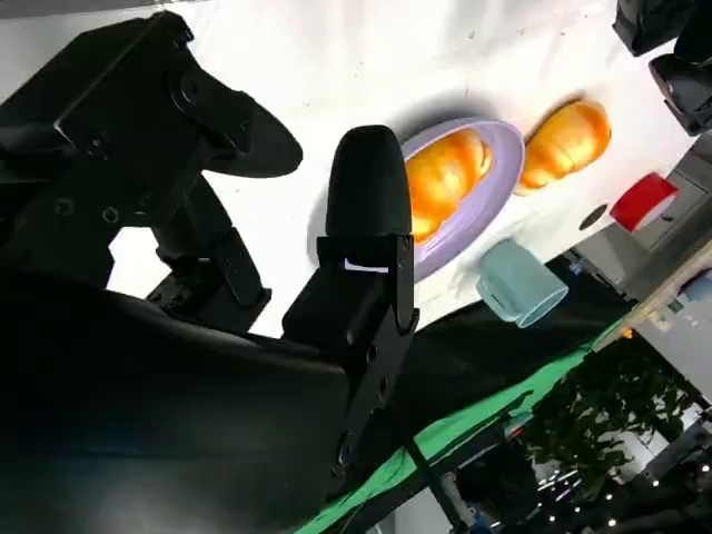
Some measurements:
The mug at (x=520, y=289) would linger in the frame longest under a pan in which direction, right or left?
Right
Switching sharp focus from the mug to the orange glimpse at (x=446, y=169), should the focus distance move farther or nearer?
Nearer
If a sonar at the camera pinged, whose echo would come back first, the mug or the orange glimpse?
The orange glimpse
